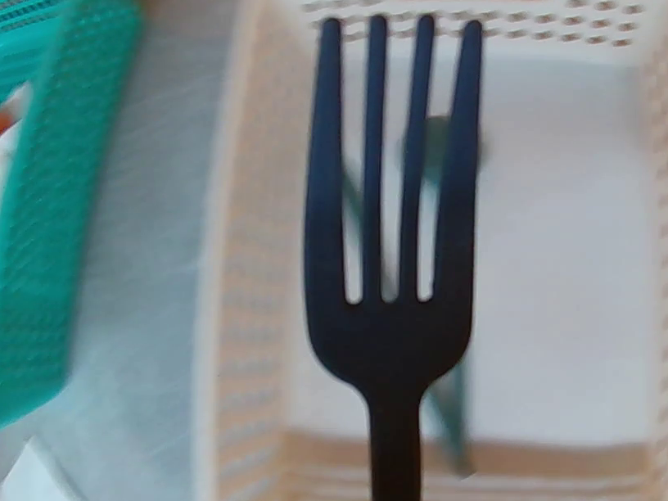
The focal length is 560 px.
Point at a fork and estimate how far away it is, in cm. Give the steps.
Position in the image: (389, 350)
Edges: (310, 340), (467, 345)
Apparent size = √((467 − 310)² + (345 − 340)²) = 157 px
True size ≈ 2.2 cm
Depth = focal length × true size ÷ apparent size = 560 × 2.2 ÷ 157 = 7.8 cm
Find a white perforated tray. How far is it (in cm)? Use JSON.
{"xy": [603, 353], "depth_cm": 26.2}
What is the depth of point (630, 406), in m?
0.256
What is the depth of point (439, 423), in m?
0.271
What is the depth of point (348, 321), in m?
0.079
